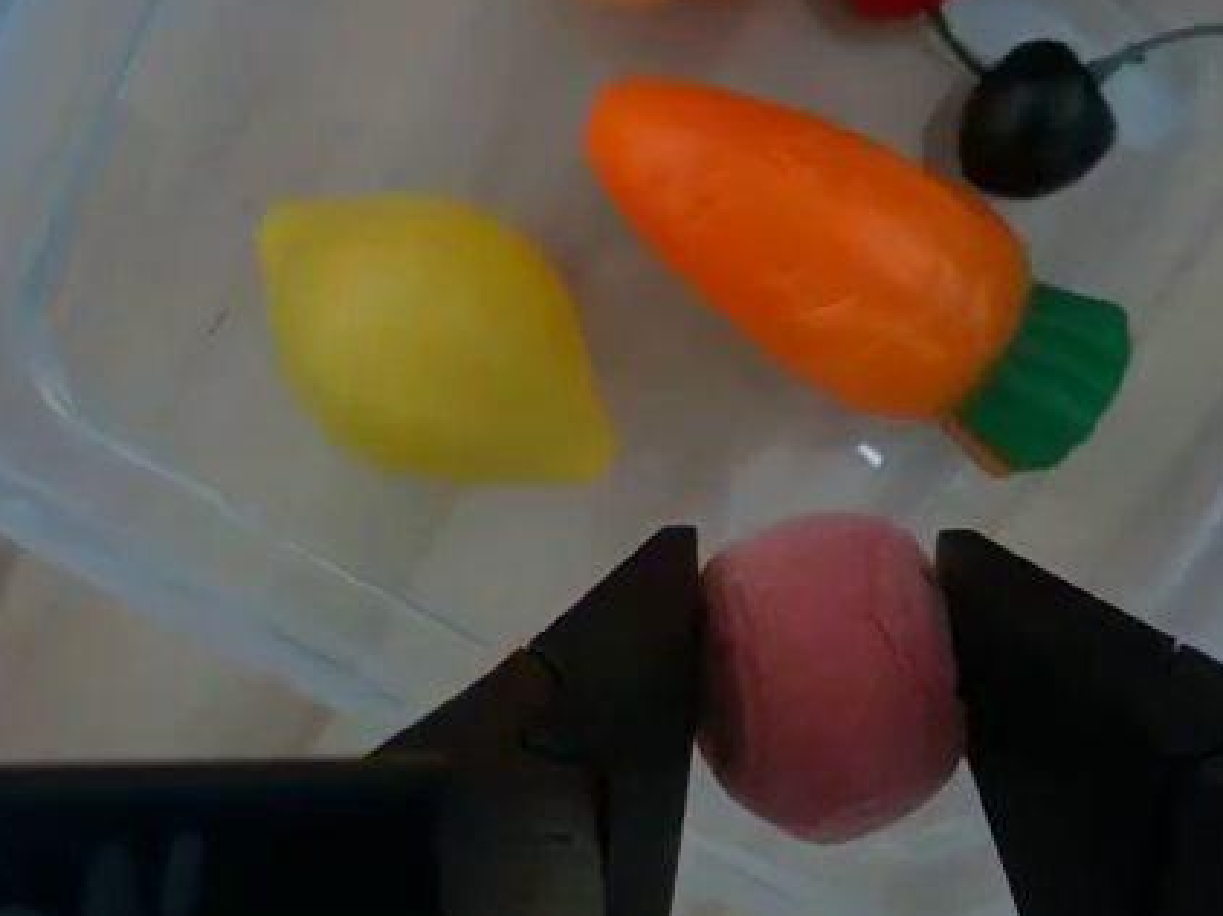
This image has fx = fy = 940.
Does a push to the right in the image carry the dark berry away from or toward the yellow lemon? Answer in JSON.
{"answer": "away from"}
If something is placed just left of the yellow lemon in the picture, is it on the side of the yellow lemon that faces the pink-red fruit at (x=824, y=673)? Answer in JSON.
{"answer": "no"}
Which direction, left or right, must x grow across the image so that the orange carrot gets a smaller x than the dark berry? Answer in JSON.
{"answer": "right"}
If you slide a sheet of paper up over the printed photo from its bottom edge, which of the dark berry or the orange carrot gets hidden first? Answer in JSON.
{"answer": "the orange carrot"}
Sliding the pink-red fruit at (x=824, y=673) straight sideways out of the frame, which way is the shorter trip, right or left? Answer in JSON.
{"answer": "right"}
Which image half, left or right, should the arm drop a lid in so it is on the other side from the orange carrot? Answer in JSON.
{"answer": "left"}
